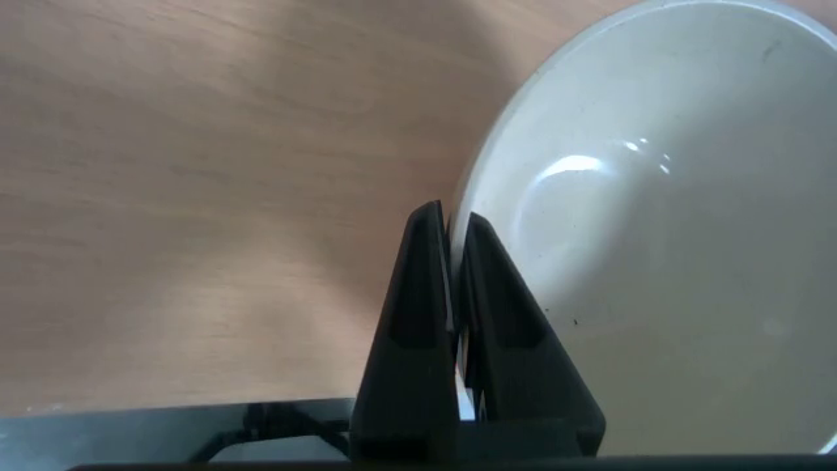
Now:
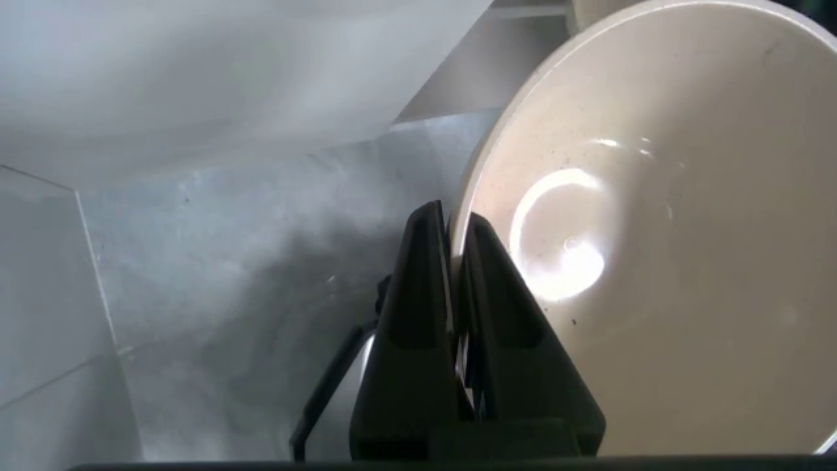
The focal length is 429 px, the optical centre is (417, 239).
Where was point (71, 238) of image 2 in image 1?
out of view
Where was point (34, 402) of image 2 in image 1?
out of view
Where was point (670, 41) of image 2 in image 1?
moved
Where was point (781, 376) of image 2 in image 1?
out of view
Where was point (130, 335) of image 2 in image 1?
out of view
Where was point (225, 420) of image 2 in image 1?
out of view
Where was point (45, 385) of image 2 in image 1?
out of view
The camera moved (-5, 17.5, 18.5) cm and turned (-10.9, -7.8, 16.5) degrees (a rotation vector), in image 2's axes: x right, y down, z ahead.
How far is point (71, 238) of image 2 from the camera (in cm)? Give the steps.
In image 1: out of view, so can't triangulate
Depth by eye ≈ 53.9 cm
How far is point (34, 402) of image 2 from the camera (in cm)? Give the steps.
In image 1: out of view, so can't triangulate
Depth by eye ≈ 40.9 cm
